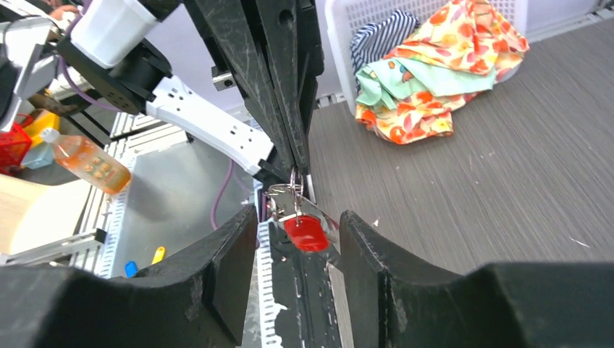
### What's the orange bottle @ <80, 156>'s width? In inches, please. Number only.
3.1

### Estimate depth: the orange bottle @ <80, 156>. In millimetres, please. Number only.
677

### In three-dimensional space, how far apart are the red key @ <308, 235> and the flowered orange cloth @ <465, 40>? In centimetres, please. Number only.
55.8

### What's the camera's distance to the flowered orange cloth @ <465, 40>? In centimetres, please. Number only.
56.9

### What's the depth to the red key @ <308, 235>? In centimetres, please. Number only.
19.2

